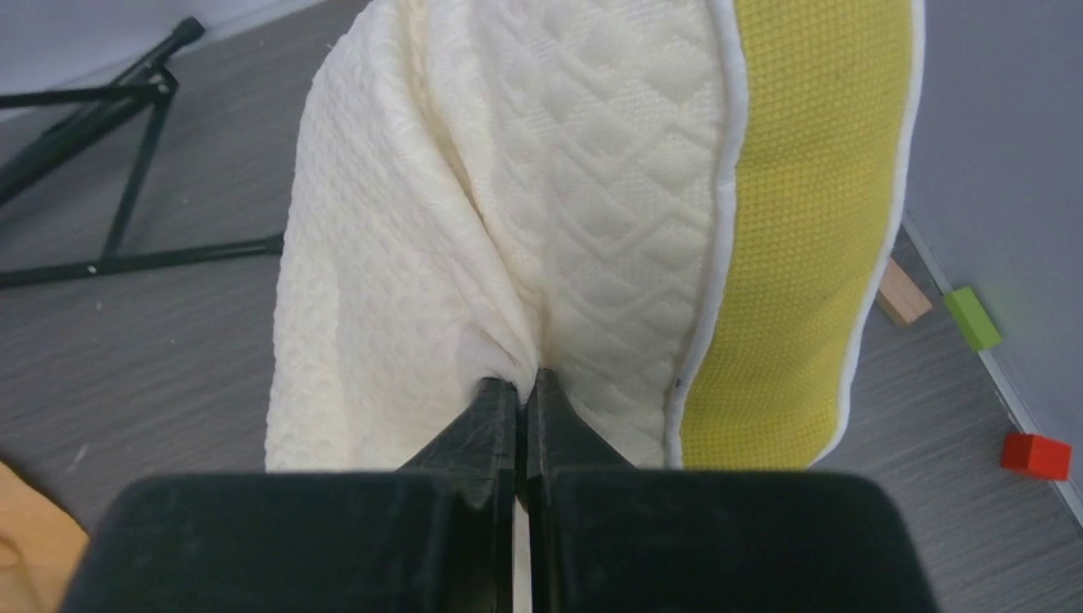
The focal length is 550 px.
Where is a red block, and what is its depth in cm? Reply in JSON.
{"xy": [1036, 454], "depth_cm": 36.9}
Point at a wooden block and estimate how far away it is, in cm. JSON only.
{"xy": [904, 303], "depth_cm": 40.7}
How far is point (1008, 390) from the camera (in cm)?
40.2
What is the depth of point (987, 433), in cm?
39.6
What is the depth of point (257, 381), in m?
0.434
